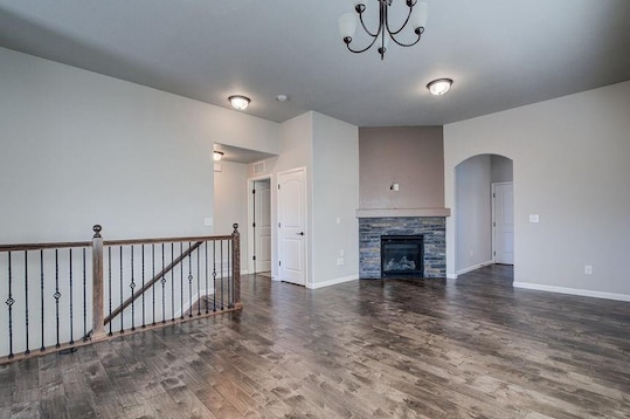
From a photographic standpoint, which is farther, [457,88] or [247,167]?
[247,167]

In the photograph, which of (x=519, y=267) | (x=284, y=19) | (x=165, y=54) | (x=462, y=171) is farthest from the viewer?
(x=462, y=171)

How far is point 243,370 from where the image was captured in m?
2.41

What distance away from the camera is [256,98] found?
15.5 feet

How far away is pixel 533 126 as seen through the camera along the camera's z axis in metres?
5.08

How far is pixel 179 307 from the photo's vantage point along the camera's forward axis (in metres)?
4.52

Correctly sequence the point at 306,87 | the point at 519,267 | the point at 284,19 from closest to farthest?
1. the point at 284,19
2. the point at 306,87
3. the point at 519,267

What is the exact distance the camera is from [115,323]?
154 inches

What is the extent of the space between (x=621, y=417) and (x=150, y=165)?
519 cm

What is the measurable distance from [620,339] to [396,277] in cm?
350

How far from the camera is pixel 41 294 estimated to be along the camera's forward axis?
10.5 feet

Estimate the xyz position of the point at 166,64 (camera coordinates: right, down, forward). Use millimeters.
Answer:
(-1768, -1714, 3683)

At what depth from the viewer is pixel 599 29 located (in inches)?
122

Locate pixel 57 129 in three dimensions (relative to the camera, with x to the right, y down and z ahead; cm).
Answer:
(-298, -92, 356)

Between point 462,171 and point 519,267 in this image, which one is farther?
point 462,171

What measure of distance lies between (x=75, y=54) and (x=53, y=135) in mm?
938

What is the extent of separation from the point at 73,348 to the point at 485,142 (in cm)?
664

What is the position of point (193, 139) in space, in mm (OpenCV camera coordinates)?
(-1876, -1066, 4733)

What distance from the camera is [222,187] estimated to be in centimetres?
659

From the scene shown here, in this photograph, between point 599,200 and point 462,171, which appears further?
point 462,171

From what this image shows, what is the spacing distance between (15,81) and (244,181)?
13.3 feet

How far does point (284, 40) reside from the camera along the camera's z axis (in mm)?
3216

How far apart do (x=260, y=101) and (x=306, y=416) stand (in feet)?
14.0
